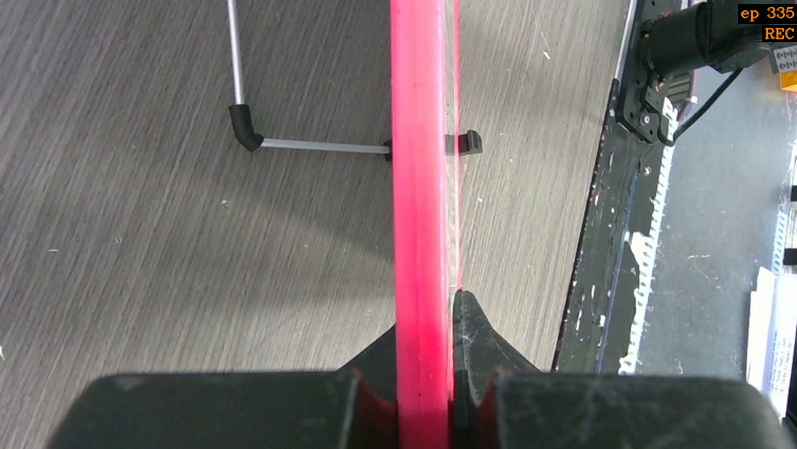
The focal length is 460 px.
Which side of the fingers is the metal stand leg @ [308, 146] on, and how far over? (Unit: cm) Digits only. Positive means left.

8.4

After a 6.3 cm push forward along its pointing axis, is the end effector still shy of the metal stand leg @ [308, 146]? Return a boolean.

True

